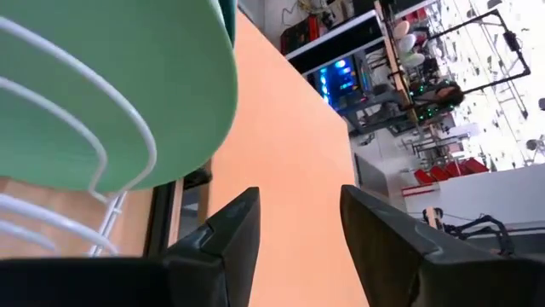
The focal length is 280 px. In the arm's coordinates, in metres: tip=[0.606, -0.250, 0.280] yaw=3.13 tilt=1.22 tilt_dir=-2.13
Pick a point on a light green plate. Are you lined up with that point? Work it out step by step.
Light green plate: pixel (154, 45)
Spot straight below the gripper: (28, 267)
Offset right in the image ≈ -0.045 m, after correcting for the viewing angle (in raw pixels, the point is right of the landing spot)
Offset up in the image ≈ 0.094 m
Image right, in the arm's axes = (cos(yaw), sin(yaw)) = (cos(3.13), sin(3.13)) = (-1.000, 0.012)
Image up, in the arm's axes = (-sin(yaw), cos(yaw)) = (-0.012, -1.000)
Move = offset right × image right + offset up × image up = -0.045 × (-1.000, 0.012) + 0.094 × (-0.012, -1.000) = (0.044, -0.095) m
New position = tip + move = (0.606, -0.250) + (0.044, -0.095) = (0.650, -0.345) m
Length of the move = √(0.044² + (-0.095)²) = 0.105 m
Lined up (within 0.02 m)? 0.105 ≥ 0.02, so no
